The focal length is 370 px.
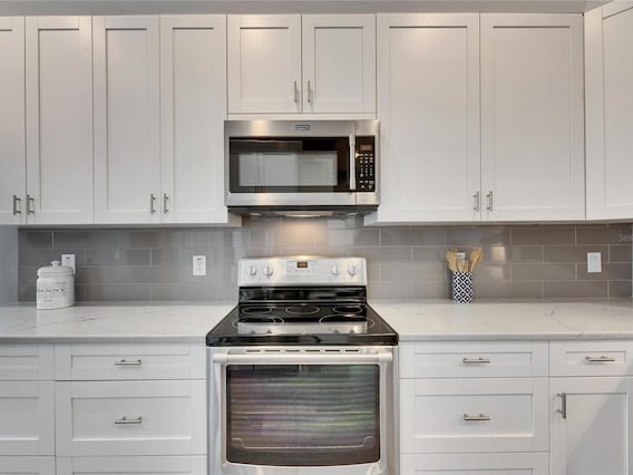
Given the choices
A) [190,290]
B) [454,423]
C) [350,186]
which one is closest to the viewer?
[454,423]

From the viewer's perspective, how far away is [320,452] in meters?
1.39

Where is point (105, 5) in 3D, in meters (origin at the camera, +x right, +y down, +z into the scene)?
(-0.99, -1.09, 1.69)

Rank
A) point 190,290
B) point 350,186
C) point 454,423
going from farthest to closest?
point 190,290, point 350,186, point 454,423

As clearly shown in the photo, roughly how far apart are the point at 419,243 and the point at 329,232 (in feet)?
1.71

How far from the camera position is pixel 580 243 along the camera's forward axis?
7.12 feet

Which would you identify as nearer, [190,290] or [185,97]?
[185,97]

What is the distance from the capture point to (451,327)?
154 cm

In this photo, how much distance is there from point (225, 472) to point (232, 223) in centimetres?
107

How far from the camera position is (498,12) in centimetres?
182

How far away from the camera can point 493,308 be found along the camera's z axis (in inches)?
75.3

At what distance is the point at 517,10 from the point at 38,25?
230 cm

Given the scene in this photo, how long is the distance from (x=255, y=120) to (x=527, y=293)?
1.79 metres

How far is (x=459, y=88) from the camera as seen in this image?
180 centimetres

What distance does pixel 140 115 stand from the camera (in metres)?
1.74

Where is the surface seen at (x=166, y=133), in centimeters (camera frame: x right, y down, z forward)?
(-72, -50, 174)

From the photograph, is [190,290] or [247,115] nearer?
[247,115]

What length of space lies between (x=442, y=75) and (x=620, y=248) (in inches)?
57.3

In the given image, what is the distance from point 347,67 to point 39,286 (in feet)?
6.24

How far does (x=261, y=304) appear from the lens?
6.42ft

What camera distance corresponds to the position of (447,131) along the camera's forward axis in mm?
1796

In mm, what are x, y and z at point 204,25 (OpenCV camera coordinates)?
(-536, -1012, 1737)

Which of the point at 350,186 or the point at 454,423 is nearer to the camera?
the point at 454,423
